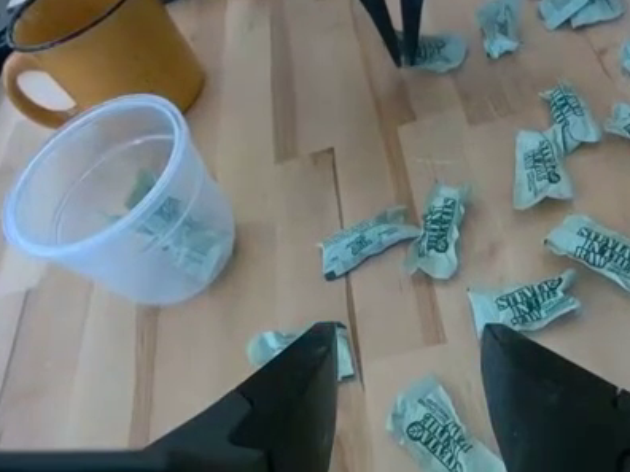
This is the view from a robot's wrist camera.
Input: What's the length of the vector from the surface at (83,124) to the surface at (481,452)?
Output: 27.2cm
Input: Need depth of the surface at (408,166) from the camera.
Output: 31.3cm
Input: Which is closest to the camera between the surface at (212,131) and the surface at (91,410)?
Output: the surface at (91,410)
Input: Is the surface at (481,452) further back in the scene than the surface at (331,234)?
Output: no
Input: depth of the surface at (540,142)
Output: 27.9cm
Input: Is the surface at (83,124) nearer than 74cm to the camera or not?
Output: yes
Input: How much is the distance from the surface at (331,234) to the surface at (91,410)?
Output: 16.8cm
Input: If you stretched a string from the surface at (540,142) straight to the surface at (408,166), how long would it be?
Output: 7.7cm
